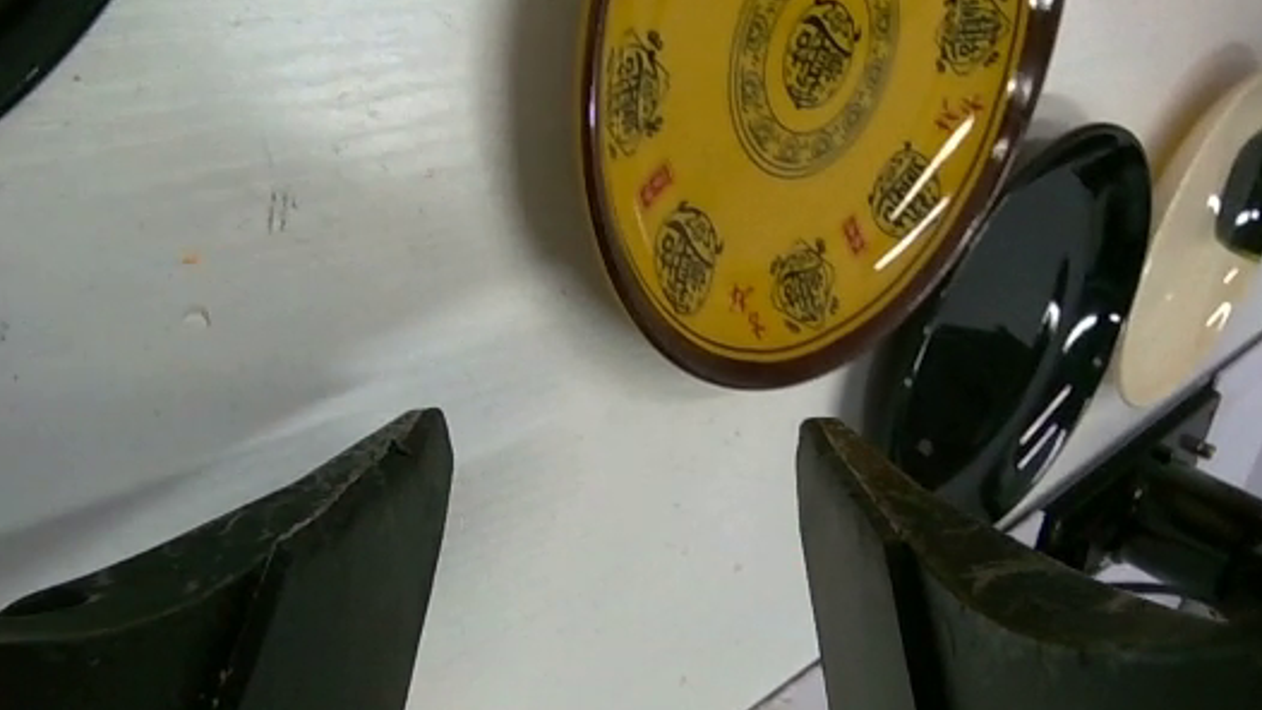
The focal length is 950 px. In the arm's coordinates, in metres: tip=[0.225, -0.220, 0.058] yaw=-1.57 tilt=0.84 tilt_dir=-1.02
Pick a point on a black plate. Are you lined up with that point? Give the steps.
Black plate: at (989, 380)
Going straight down, the gripper lands at: (476, 347)
Offset right in the picture ~ 0.192 m
Offset up in the picture ~ -0.081 m
Picture right, in the arm's axes = (cos(yaw), sin(yaw)) = (cos(-1.57), sin(-1.57)) = (0.001, -1.000)
Picture up, in the arm's axes = (-sin(yaw), cos(yaw)) = (1.000, 0.001)
Move = offset right * picture right + offset up * picture up = 0.192 * (0.001, -1.000) + (-0.081) * (1.000, 0.001) = (-0.081, -0.192) m
Target = tip + move = (0.225, -0.220) + (-0.081, -0.192) = (0.144, -0.412) m
Distance to move = sqrt((-0.081)**2 + (-0.192)**2) = 0.208 m
Lined up (within 0.02 m)? 0.208 >= 0.02, so no
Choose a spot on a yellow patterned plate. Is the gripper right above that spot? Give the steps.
Yellow patterned plate: at (824, 15)
Going straight down, the gripper lands at: (476, 347)
Offset right in the picture ~ 0.087 m
Offset up in the picture ~ 0.050 m
Picture right, in the arm's axes = (cos(yaw), sin(yaw)) = (cos(-1.57), sin(-1.57)) = (0.001, -1.000)
Picture up, in the arm's axes = (-sin(yaw), cos(yaw)) = (1.000, 0.001)
Move = offset right * picture right + offset up * picture up = 0.087 * (0.001, -1.000) + 0.050 * (1.000, 0.001) = (0.050, -0.087) m
Target = tip + move = (0.225, -0.220) + (0.050, -0.087) = (0.275, -0.307) m
Distance to move = sqrt(0.050**2 + (-0.087)**2) = 0.100 m
Lined up (within 0.02 m)? 0.100 >= 0.02, so no
